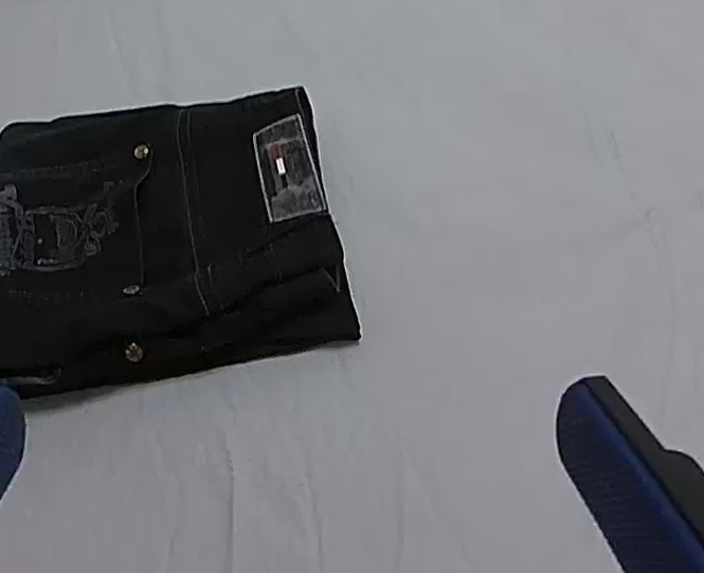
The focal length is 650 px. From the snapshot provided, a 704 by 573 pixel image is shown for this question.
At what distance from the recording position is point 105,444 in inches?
12.64

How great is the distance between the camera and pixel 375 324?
14.53 inches

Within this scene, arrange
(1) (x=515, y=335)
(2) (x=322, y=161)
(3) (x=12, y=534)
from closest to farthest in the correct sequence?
(3) (x=12, y=534), (1) (x=515, y=335), (2) (x=322, y=161)

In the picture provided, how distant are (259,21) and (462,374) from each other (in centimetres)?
41.5

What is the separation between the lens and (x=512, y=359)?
35.1 cm

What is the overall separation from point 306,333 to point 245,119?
0.601 ft

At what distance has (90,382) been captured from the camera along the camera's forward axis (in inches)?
13.26

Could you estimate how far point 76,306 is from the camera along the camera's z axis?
36.1cm

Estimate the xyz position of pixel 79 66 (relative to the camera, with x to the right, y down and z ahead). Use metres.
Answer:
(-0.257, -0.205, 0.560)

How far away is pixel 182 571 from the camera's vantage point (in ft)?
0.918

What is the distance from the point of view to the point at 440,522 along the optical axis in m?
0.296

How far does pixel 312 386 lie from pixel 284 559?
9.6cm

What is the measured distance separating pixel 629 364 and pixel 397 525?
156 millimetres

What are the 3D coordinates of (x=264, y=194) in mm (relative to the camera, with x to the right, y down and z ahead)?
(-55, -57, 407)

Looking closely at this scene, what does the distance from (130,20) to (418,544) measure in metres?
0.572

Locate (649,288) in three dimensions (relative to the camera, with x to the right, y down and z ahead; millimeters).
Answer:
(183, 6, 377)

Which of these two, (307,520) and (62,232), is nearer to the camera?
(307,520)

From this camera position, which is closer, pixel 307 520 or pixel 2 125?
pixel 307 520

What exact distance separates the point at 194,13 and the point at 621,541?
0.642 m

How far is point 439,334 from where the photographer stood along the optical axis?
36.4cm

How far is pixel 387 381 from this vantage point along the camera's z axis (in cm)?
34.5

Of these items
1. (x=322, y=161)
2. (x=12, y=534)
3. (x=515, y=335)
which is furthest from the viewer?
(x=322, y=161)

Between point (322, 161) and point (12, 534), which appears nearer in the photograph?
point (12, 534)
